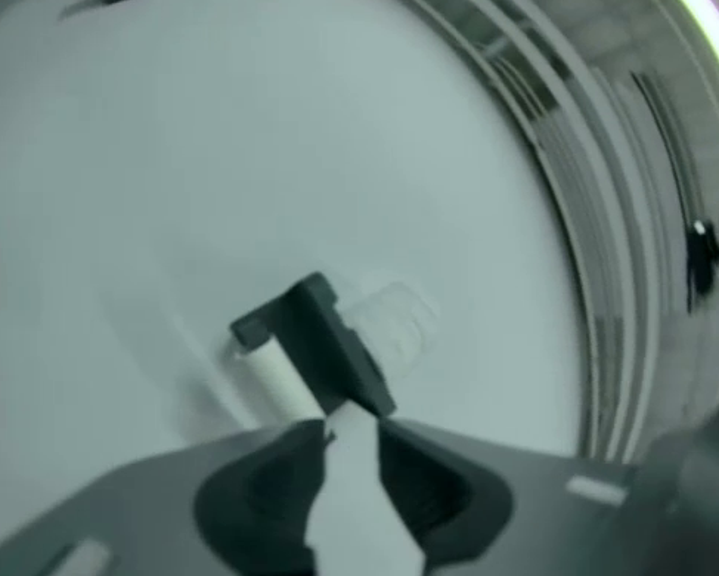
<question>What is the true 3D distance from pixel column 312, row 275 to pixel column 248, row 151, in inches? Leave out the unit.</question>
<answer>9.1</answer>
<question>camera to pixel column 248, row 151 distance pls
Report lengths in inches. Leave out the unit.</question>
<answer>10.9</answer>
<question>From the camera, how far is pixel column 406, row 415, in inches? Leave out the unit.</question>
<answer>13.1</answer>
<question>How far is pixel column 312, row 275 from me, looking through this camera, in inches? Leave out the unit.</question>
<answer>7.8</answer>
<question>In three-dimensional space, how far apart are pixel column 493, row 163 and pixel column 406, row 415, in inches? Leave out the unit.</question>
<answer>33.6</answer>
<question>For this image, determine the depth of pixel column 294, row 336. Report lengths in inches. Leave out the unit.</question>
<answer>10.2</answer>
